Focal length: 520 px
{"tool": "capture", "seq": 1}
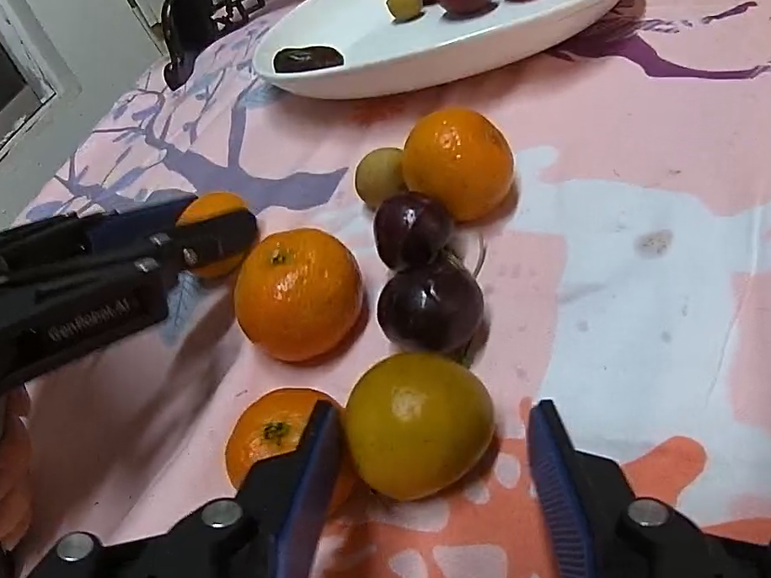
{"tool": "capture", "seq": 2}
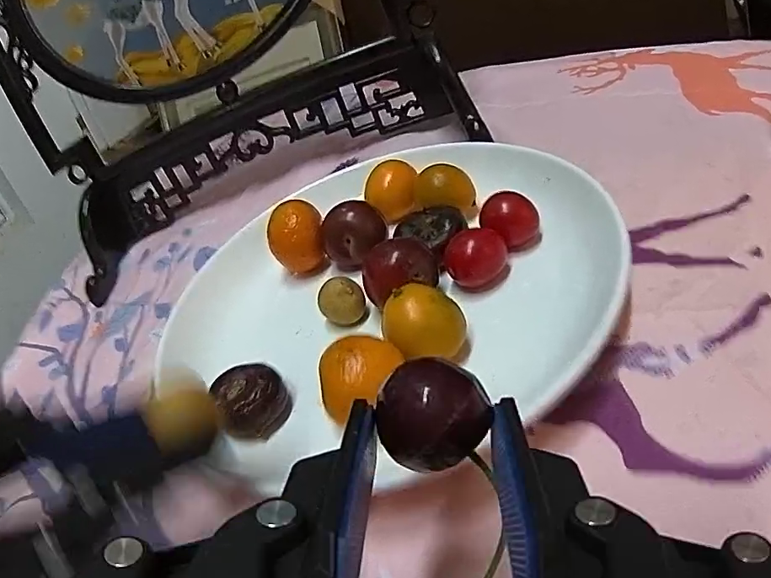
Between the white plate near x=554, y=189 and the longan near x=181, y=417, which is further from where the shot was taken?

The white plate

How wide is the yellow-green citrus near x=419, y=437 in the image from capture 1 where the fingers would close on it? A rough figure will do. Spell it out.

Four centimetres

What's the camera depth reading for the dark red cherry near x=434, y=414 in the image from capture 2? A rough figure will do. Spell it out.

Twelve centimetres

